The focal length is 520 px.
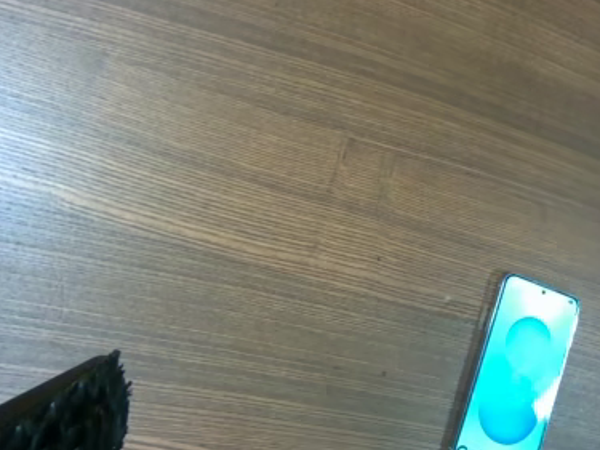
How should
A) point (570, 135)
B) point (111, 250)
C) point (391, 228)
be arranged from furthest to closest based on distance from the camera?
point (570, 135) → point (391, 228) → point (111, 250)

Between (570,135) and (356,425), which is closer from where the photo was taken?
(356,425)

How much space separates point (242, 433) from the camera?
34.7cm

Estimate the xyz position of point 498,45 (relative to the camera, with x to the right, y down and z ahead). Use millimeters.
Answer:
(158, -143, 391)

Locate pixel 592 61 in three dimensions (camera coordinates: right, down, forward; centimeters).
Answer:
(24.8, -13.9, 40.5)

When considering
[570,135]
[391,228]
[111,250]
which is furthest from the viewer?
[570,135]

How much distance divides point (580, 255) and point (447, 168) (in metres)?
0.134

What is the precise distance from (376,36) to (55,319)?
28.3cm

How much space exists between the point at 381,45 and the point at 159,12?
0.154 metres

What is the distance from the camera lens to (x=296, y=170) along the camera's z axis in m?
0.361

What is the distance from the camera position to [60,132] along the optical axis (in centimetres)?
34.1

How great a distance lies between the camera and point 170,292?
0.345 metres

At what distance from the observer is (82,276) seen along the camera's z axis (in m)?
0.338

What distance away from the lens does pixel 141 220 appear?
345mm

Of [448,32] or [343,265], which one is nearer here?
[343,265]

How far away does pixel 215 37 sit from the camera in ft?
1.176

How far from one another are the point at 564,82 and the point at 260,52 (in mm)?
248

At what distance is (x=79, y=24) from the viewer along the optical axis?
1.135ft

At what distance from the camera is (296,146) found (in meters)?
0.362

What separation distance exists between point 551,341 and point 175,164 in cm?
30.0

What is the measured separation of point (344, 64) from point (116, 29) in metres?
0.152

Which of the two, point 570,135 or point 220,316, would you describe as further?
point 570,135

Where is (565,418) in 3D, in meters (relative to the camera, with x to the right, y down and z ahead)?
(0.206, 0.152, 0.382)
